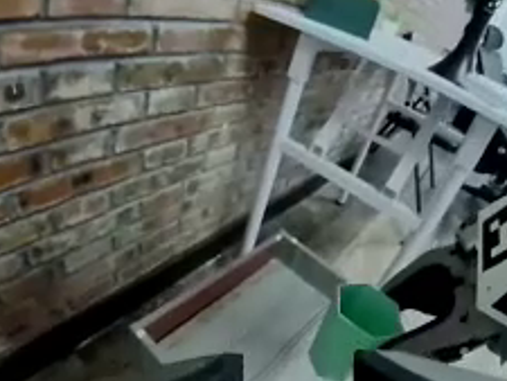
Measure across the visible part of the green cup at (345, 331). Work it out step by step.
Actual size ≈ 9.6 cm
Edge pixels: (311, 360), (386, 298)
Size in pixels = √((386 − 311)² + (360 − 298)²) = 97 px
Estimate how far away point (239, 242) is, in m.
1.13
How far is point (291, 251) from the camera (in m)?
0.64
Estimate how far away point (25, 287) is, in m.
0.50
